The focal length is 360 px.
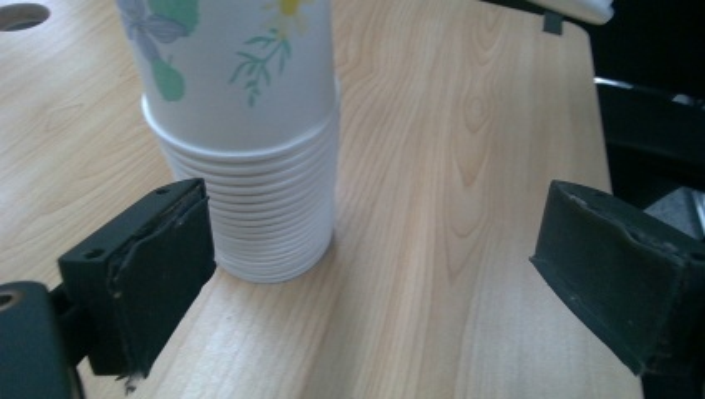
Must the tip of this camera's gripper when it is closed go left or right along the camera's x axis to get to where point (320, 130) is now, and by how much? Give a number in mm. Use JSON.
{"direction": "left", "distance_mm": 21}

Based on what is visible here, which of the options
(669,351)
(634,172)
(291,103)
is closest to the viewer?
(669,351)

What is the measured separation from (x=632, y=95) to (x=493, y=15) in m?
0.17

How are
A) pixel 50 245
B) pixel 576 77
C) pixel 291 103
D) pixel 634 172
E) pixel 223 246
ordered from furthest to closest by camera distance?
pixel 576 77 → pixel 634 172 → pixel 50 245 → pixel 223 246 → pixel 291 103

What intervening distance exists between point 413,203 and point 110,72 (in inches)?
10.25

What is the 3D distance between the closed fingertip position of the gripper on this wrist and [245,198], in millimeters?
55

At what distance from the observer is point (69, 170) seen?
226mm

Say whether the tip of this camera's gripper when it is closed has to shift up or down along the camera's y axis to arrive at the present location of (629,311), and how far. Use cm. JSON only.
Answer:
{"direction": "down", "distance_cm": 1.6}

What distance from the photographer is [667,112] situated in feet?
1.11

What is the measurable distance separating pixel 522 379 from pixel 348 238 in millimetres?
115

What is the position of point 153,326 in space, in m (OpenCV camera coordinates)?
(-0.035, 0.022, 0.063)

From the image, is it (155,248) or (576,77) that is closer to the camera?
(155,248)

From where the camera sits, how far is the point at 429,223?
22.7 cm

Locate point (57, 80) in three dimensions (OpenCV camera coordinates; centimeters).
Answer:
(-22.7, -9.2, 27.5)

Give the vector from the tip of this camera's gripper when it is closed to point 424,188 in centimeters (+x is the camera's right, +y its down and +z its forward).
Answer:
(3.9, -0.9, 13.2)

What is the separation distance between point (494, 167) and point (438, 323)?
0.13 m

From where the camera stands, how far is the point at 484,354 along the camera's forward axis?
182 millimetres

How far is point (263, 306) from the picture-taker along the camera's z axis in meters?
0.19

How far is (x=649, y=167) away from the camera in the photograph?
0.31 m

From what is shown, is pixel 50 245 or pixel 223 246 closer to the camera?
pixel 223 246

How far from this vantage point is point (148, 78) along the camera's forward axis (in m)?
0.10

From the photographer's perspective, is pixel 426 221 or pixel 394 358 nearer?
pixel 394 358

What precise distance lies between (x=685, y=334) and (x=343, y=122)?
0.24m

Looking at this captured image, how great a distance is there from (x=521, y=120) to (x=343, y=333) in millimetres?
227

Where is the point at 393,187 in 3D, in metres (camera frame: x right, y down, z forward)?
(0.027, -0.009, 0.242)

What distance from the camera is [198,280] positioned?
0.08m

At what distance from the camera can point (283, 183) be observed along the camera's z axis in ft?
0.44
